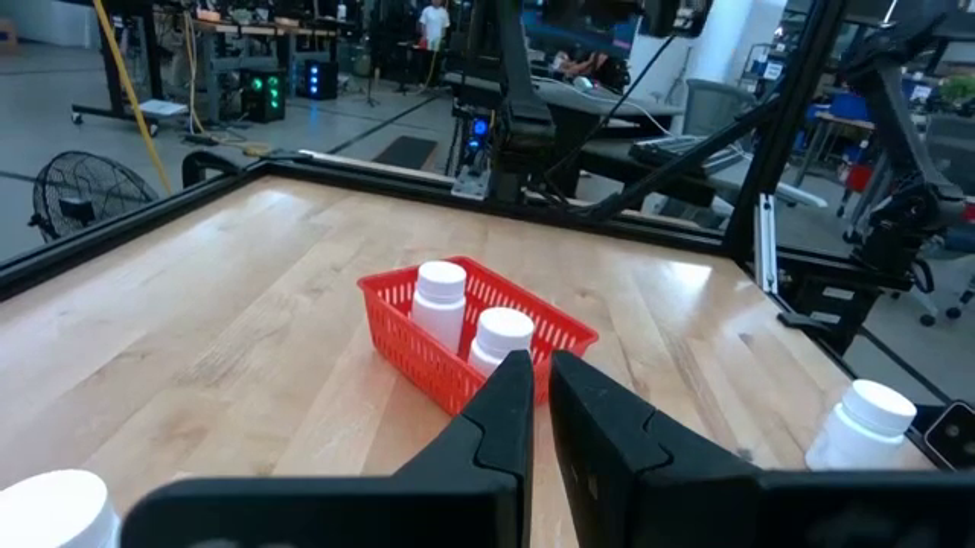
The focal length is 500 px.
Which side should I shove the cap at pixel (881, 410) from, right or left, so it slides out of the frame across the more distant side edge?
Right.
Asked which side of the cap at pixel (881, 410) the bottle at pixel (437, 302) is on, which answer would be the truth, right or left?
Left.
